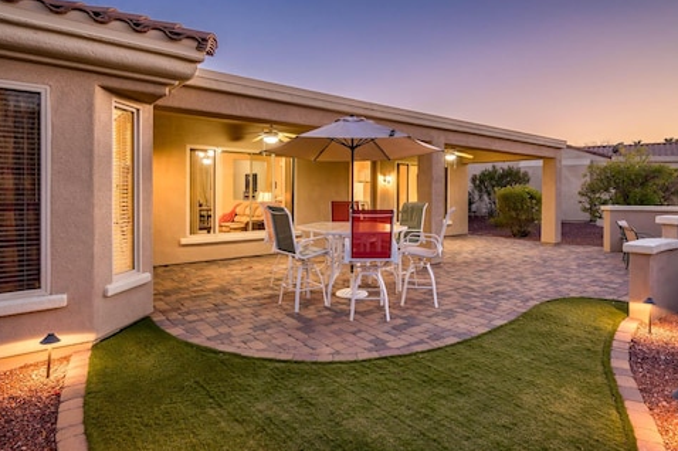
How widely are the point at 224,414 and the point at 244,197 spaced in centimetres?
883

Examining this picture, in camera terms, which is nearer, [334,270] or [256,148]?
[334,270]

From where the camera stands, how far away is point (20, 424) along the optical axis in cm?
309

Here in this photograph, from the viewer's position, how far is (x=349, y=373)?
3.83 m

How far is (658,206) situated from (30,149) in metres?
14.9

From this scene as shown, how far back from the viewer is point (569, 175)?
22.9m

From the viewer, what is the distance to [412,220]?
29.7 feet

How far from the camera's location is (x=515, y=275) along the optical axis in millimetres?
8505

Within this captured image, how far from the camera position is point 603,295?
6.84 meters

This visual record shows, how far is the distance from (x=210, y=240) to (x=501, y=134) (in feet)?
27.1

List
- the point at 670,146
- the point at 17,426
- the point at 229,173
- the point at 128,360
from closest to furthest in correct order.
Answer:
the point at 17,426 → the point at 128,360 → the point at 229,173 → the point at 670,146

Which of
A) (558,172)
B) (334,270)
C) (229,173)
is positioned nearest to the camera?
(334,270)

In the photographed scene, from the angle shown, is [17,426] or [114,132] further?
[114,132]

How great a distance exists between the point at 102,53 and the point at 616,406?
18.1 feet

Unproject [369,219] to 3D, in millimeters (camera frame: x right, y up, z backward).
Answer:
(391, 74, -5461)

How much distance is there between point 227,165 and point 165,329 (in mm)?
6578

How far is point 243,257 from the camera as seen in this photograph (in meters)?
11.3

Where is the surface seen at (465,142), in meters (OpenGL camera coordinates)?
(3.29, 2.13, -11.21)

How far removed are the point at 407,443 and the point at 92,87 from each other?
176 inches

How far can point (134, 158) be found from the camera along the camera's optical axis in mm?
5462

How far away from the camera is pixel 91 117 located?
457 cm

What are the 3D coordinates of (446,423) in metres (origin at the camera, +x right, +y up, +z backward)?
(0.75, -1.38, -2.95)

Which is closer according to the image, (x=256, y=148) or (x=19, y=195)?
(x=19, y=195)
